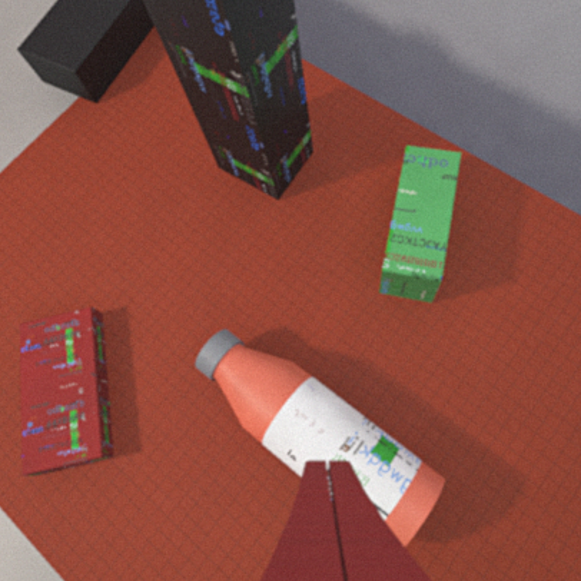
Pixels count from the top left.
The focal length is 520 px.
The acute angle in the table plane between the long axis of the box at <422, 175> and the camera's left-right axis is 76°.
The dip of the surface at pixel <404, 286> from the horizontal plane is 90°.
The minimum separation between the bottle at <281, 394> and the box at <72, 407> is 6.7 centimetres.
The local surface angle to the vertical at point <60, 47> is 90°.
